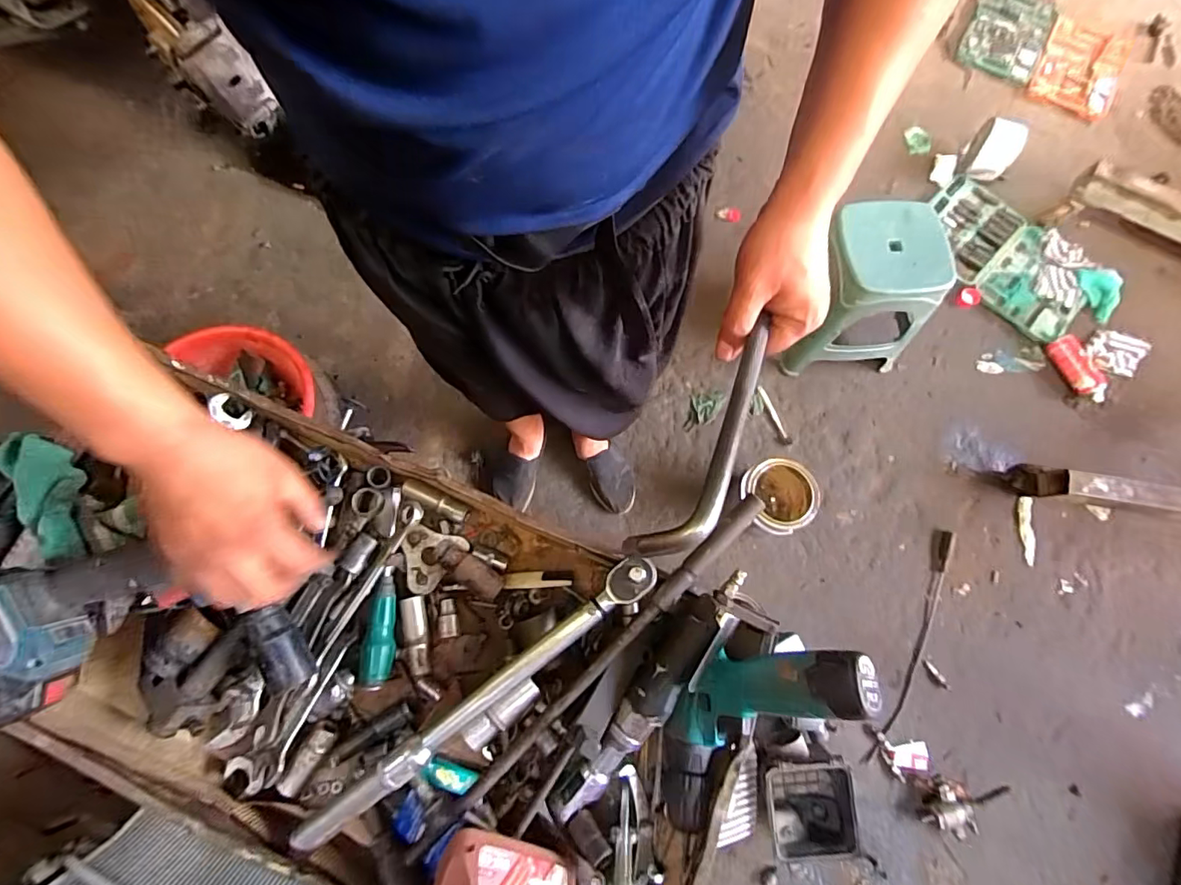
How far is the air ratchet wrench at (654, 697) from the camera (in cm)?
47.4
